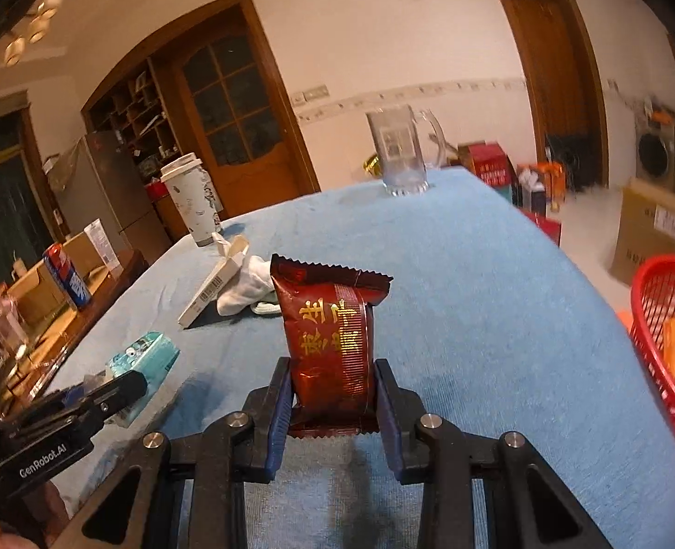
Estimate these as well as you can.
<question>distance camera point (510,85)</question>
<answer>Point (510,85) sits about 153.5 cm away.</answer>
<question>How much distance separates the camera from point (554,410)?</question>
<answer>Close to 10.9 cm.</answer>
<question>Could you estimate how far point (254,443) is from the camera?</question>
<answer>About 6.5 cm.</answer>
<question>Now determine: point (506,248) or point (334,88), which is farther from the camera?</question>
<answer>Probably point (334,88).</answer>
